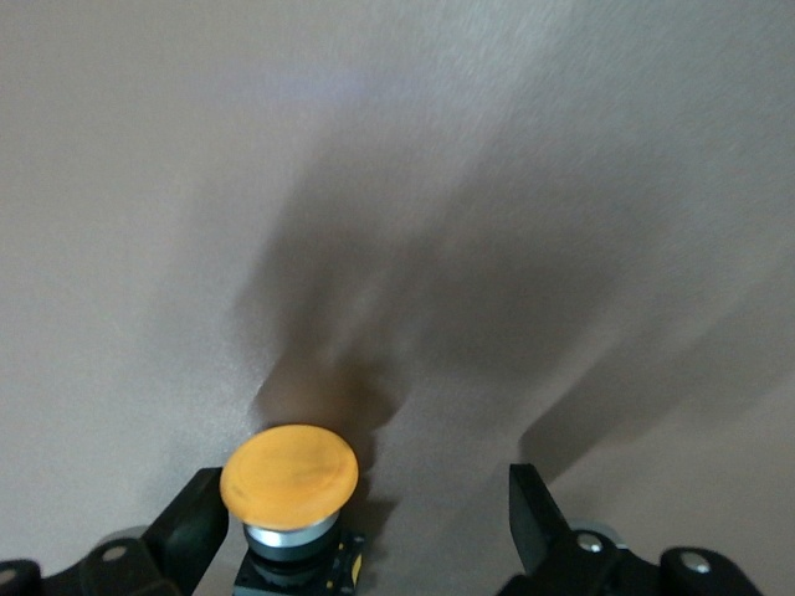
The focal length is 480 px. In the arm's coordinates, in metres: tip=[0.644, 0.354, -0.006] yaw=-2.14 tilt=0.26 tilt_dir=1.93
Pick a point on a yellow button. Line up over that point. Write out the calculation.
Yellow button: at (293, 472)
Where the gripper would land: (368, 474)
Error right in the picture ≈ -0.014 m
Error up in the picture ≈ 0.021 m
Picture right, in the arm's axes = (cos(yaw), sin(yaw)) = (cos(-2.14), sin(-2.14)) = (-0.539, -0.842)
Picture up, in the arm's axes = (-sin(yaw), cos(yaw)) = (0.842, -0.539)
Move = error right · picture right + error up · picture up = -0.014 · (-0.539, -0.842) + 0.021 · (0.842, -0.539) = (0.025, 0.000) m
Goal = tip + move = (0.644, 0.354) + (0.025, 0.000) = (0.669, 0.354) m
Length of the move = √(0.025² + 0.000²) = 0.025 m
Lined up to begin with (within 0.02 m)? 0.025 ≥ 0.02, so no
